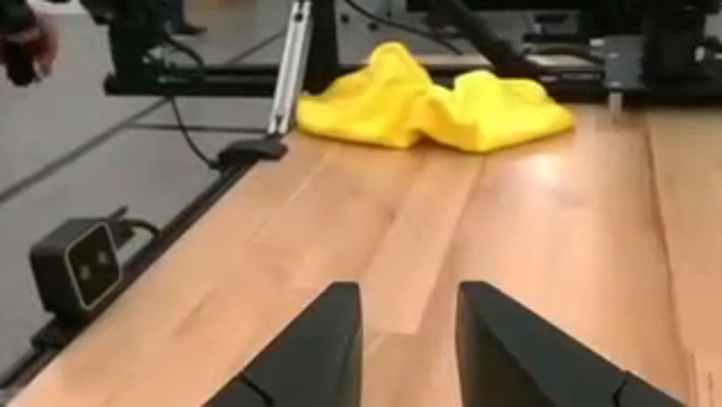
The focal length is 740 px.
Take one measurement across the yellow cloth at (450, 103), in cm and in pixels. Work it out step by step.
Real size ≈ 25.2 cm
Edges: (333, 87), (573, 121)
Size in pixels = √((573 − 333)² + (121 − 87)²) = 242 px
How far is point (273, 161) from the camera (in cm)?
67.2
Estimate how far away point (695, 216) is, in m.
0.515
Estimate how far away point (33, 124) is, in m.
3.642
